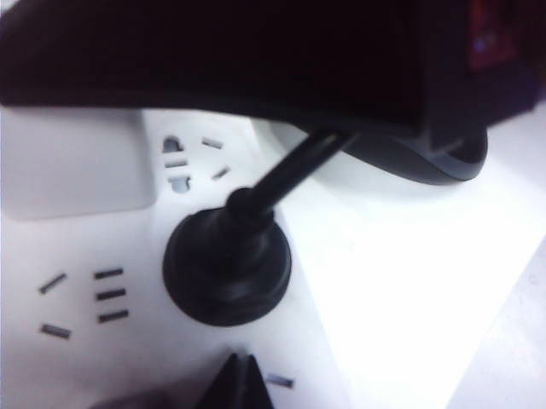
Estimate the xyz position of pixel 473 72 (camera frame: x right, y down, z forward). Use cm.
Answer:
(2.4, -1.7, 4.8)

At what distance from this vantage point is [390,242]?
0.524ft

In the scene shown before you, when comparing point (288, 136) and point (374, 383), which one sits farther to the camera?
point (288, 136)

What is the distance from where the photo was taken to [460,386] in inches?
5.43

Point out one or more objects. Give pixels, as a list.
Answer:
- socket (102,358)
- black plug (226,264)

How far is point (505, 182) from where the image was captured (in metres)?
0.188

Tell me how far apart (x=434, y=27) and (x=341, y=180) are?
12.1 cm

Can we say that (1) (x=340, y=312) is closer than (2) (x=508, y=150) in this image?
Yes

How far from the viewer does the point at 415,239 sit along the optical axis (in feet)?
0.535

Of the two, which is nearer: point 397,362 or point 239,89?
point 239,89

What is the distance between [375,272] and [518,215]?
81 mm

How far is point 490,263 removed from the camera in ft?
0.543

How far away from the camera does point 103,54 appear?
57 mm

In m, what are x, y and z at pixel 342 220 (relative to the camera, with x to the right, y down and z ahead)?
(0.026, 0.006, 0.160)

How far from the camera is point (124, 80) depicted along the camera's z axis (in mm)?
58

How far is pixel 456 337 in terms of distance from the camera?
0.146 meters

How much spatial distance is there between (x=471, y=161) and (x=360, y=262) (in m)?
0.066

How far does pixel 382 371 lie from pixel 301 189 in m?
0.075
